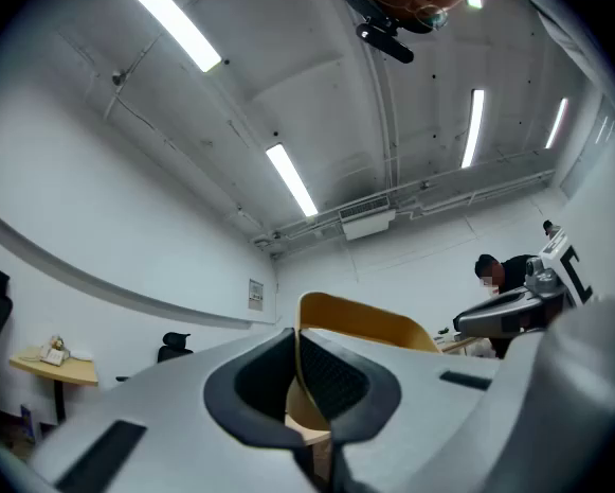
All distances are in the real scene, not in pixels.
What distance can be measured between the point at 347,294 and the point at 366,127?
288.1 centimetres

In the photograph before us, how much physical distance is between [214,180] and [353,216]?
2343 millimetres

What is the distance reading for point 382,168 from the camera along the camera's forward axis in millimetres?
2569

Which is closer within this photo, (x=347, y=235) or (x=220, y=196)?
(x=220, y=196)

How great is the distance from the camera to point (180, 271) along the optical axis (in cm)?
160.0

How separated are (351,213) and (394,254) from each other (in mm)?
1251

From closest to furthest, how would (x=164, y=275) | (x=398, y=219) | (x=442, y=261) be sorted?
(x=164, y=275) → (x=442, y=261) → (x=398, y=219)

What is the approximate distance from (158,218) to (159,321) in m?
1.207

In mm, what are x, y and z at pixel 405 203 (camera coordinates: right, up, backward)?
(1920, 852, -2809)

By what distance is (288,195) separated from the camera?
276.3 cm

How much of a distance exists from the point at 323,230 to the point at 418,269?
2257 mm

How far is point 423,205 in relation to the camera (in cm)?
264.6

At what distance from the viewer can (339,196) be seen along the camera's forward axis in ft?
10.036

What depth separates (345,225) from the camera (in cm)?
294.8

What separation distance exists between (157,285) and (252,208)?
1.978m

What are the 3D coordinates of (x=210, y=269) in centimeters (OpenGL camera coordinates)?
(-142.2, -33.6, -206.8)

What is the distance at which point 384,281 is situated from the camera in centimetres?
288.4

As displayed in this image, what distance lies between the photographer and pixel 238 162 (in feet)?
6.792

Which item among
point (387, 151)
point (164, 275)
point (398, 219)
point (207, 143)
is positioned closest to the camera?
point (164, 275)

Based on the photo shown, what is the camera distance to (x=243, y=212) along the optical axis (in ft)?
7.922

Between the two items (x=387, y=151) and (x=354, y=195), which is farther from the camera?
(x=354, y=195)

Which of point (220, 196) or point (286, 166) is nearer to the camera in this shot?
point (286, 166)

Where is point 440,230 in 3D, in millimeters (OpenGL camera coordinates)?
(2806, 352, -2825)
